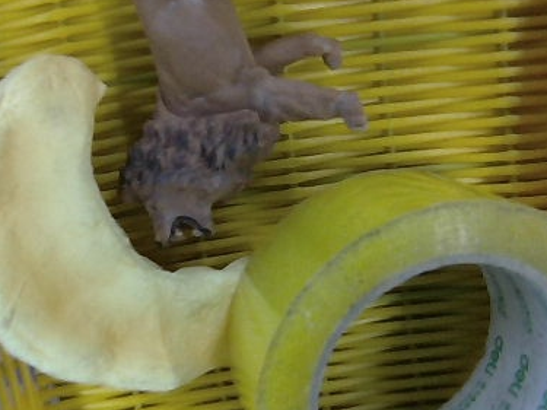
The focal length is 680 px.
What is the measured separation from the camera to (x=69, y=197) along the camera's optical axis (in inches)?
7.62

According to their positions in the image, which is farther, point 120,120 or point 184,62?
point 120,120

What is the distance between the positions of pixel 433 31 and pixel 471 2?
1.5 centimetres

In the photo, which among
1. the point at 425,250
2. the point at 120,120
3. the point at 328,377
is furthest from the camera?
the point at 328,377

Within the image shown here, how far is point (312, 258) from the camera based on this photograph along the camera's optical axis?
0.604 feet

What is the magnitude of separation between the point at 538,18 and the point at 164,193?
135 mm

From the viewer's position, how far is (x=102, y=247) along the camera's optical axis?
0.20 m

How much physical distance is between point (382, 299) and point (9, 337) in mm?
130

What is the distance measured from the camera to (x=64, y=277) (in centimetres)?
19.2

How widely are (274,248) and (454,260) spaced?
5.5 centimetres

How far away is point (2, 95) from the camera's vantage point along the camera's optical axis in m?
0.19

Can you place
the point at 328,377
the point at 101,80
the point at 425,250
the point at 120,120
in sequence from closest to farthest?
the point at 425,250
the point at 101,80
the point at 120,120
the point at 328,377

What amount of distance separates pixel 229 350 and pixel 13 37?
125mm

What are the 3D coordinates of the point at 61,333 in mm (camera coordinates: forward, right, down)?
(190, -61, 37)

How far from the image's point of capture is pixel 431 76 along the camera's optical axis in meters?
0.23

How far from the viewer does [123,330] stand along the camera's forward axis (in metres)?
0.20

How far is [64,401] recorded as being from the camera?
0.24 meters

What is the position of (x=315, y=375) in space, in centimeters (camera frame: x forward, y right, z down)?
(18.1, 1.1, 4.6)

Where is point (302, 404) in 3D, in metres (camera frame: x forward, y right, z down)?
(0.181, 0.008, 0.054)

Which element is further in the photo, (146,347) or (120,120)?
(120,120)

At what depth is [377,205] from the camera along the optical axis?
0.19m

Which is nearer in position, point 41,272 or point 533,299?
point 41,272

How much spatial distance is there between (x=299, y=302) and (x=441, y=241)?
0.130ft
